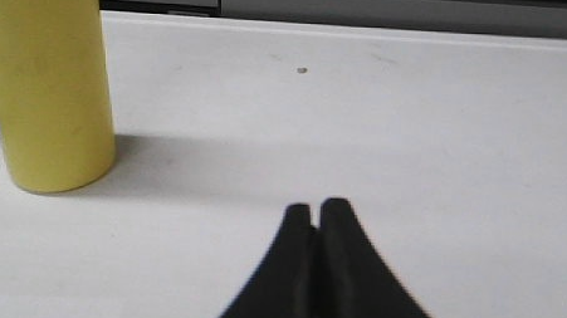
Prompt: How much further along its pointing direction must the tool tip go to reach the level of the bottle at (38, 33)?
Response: 7.9 inches

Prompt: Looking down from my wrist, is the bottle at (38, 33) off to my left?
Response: Yes

